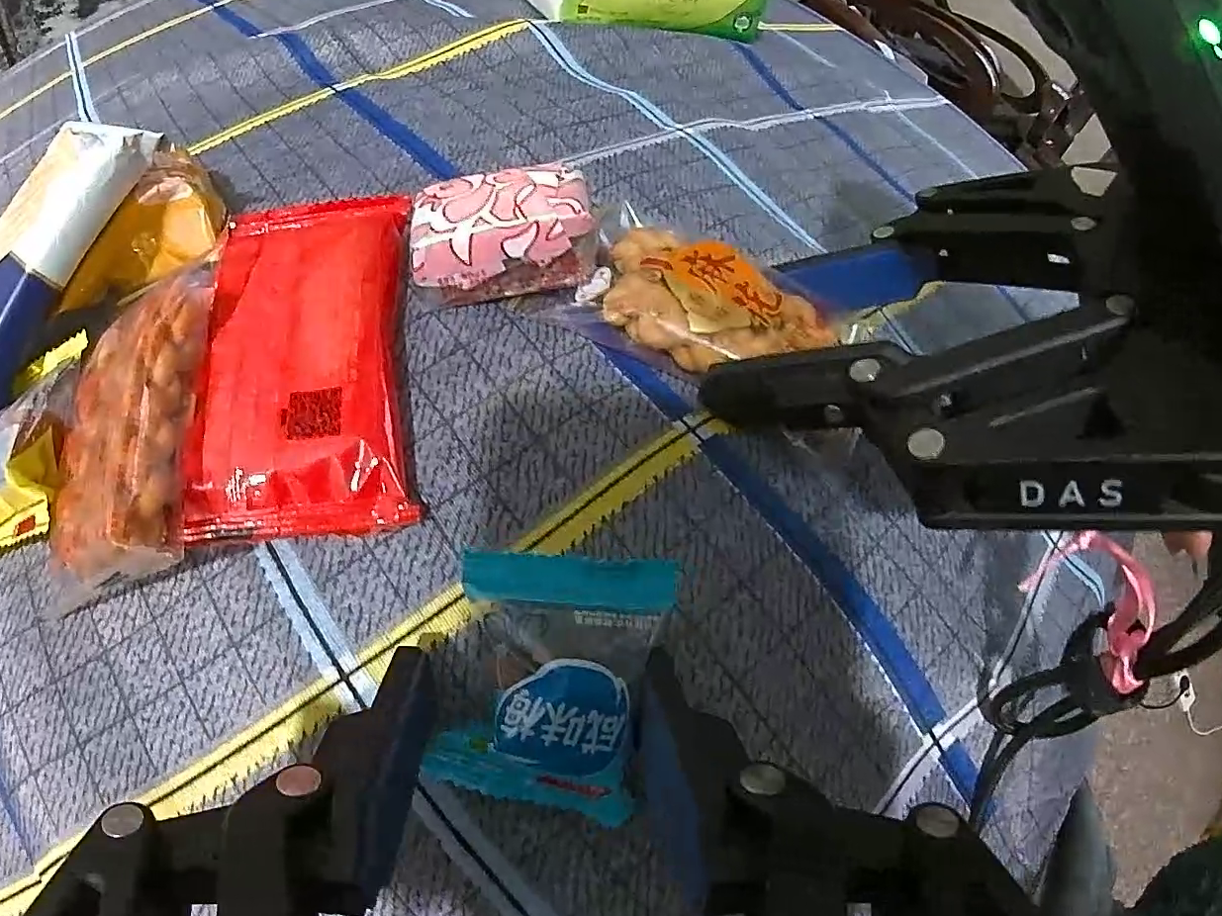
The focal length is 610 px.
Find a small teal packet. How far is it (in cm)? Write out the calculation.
Location: (570, 624)
Edge pixels: (526, 799), (573, 557)
Span in the image = sqrt((573 - 526)**2 + (799 - 557)**2) = 247 px
Physical span ~ 4.9 cm
Distance from the camera = focal length * physical span / span in the image = 610 * 4.9 / 247 = 12.1 cm
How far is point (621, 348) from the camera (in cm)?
16.3
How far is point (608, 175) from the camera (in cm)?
19.4
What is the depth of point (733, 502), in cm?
14.7
